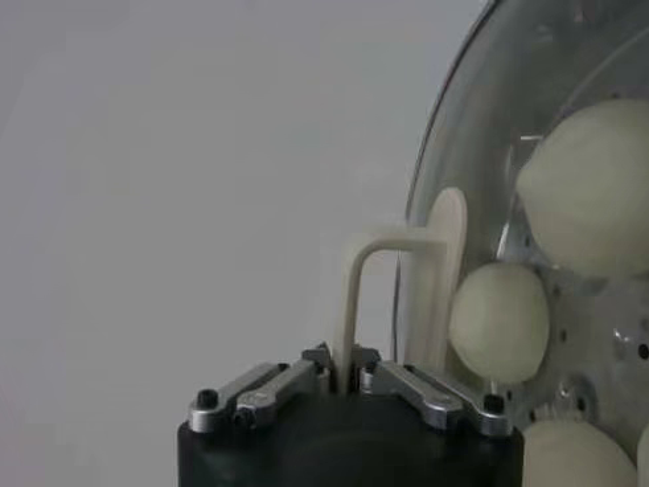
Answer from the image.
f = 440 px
* **the cover at (532, 78) camera depth:** 22.2 centimeters
* **the surface at (636, 237) distance to camera:** 19.4 centimeters
* **viewer distance to the surface at (315, 334):** 59.2 centimeters
* **deeper of the surface at (208, 60) and the surface at (580, 438):** the surface at (208, 60)
* **distant one of the surface at (600, 265), the surface at (220, 28):** the surface at (220, 28)
* **distance camera to the surface at (77, 197):** 53.2 centimeters
* **distance between the cover at (532, 78) and the surface at (315, 334):** 44.1 centimeters
